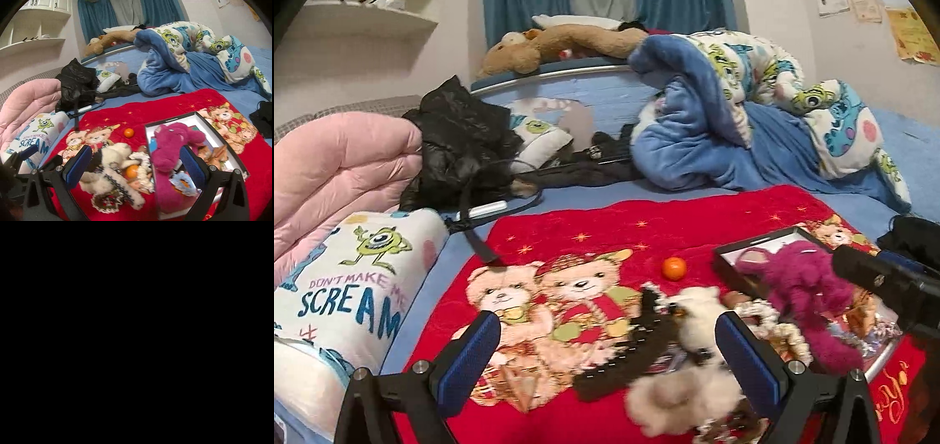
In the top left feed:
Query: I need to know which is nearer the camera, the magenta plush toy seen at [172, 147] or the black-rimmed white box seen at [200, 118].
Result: magenta plush toy
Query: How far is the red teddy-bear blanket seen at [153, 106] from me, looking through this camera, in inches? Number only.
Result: 22.0
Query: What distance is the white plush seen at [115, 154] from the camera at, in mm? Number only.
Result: 241
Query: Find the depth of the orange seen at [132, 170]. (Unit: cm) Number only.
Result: 23.8
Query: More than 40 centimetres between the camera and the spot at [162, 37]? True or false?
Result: True.
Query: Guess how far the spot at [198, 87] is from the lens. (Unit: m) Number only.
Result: 0.607
